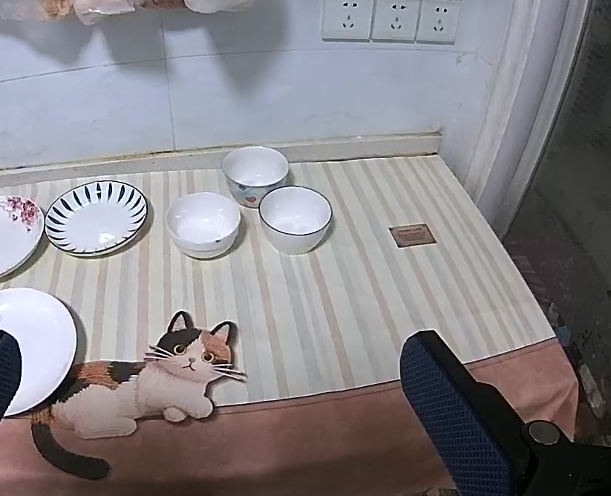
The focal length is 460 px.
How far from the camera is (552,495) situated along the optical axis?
0.205 ft

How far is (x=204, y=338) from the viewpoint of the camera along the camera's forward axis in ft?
1.874

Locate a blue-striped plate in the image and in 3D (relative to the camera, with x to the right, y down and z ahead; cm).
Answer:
[99,218], at (-33.5, -4.5, 69.5)

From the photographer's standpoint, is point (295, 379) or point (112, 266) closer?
point (295, 379)

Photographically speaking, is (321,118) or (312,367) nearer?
(312,367)

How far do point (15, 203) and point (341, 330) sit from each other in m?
0.579

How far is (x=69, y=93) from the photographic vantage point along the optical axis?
0.635 m

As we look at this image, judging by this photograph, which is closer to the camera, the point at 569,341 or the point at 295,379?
the point at 295,379

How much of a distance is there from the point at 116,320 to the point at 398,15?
644 mm

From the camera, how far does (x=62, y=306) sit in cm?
54.4

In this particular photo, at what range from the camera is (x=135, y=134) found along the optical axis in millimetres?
727

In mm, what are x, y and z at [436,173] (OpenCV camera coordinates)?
(262, -140, 872)

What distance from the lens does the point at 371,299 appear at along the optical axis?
2.118 ft

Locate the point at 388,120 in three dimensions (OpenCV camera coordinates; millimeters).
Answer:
(164, -237, 845)

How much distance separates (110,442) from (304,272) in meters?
0.355

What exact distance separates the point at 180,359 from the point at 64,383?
0.151 m

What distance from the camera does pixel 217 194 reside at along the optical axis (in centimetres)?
69.7

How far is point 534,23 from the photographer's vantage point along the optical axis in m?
0.600
